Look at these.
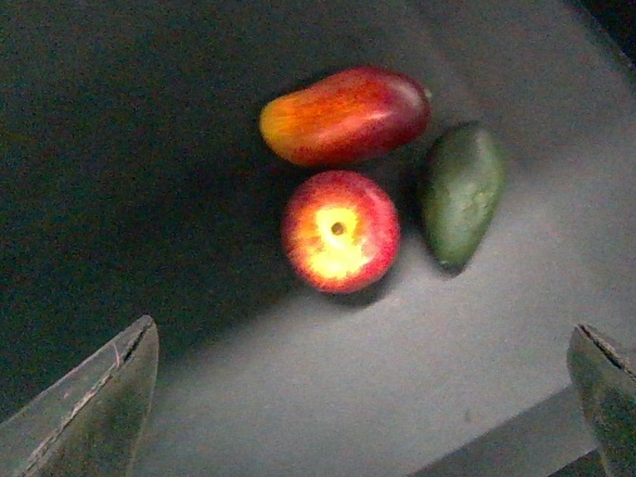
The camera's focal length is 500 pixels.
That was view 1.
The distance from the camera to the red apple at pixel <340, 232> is 12 in.
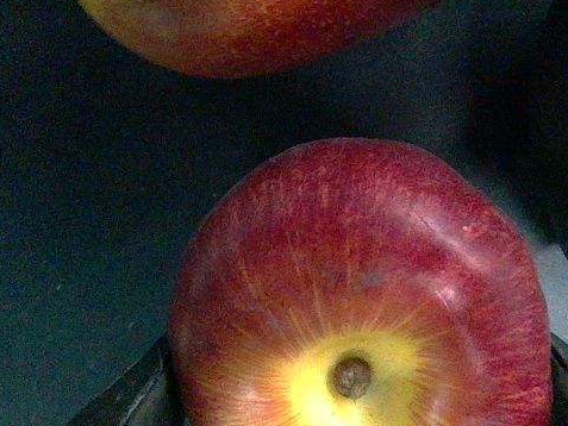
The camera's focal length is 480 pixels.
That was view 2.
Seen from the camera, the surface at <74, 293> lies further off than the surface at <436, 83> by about 1 in.
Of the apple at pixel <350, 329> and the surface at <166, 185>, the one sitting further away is the surface at <166, 185>.
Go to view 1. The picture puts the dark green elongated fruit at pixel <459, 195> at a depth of 12 in.
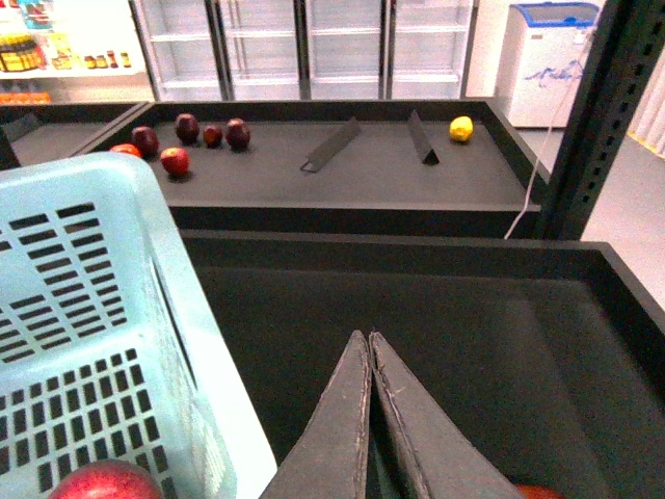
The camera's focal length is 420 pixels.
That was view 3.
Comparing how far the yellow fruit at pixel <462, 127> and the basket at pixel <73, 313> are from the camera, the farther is the yellow fruit.
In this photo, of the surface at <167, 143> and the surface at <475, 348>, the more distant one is the surface at <167, 143>.
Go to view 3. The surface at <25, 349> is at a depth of 14 in.
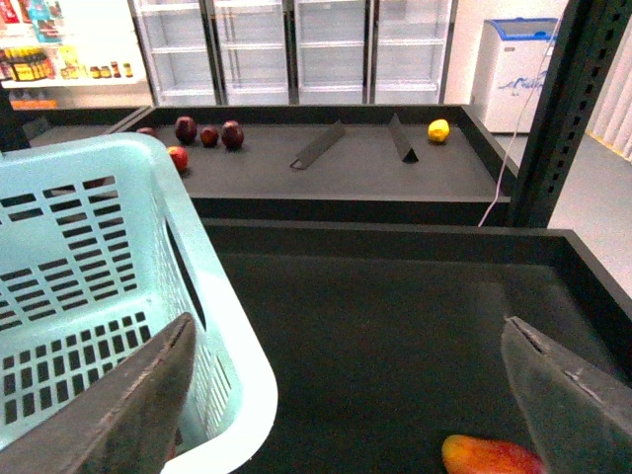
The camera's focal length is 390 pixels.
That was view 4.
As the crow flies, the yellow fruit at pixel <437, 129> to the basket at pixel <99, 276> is 47 in.
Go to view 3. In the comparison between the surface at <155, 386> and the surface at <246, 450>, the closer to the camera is the surface at <246, 450>.
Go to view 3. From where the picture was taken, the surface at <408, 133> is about 54 in away.
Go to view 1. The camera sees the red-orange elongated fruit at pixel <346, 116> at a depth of 13 in.
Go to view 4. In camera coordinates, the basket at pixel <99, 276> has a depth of 16 in.
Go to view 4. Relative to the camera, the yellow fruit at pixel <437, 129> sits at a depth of 52 in.
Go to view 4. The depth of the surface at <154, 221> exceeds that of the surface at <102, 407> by 12 in.
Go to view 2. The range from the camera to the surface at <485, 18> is 6 in.
